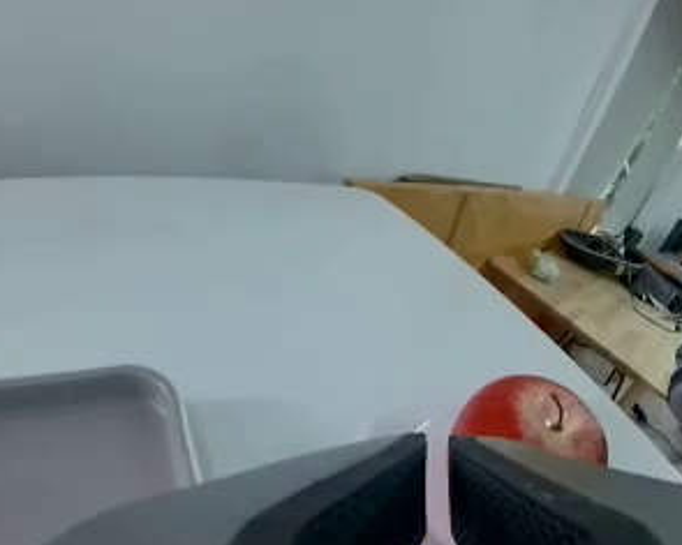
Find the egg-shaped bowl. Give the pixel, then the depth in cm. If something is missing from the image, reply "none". none
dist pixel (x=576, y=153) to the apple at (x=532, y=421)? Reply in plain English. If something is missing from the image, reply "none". roughly 146 cm
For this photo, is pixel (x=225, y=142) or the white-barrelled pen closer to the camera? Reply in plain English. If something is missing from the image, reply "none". none
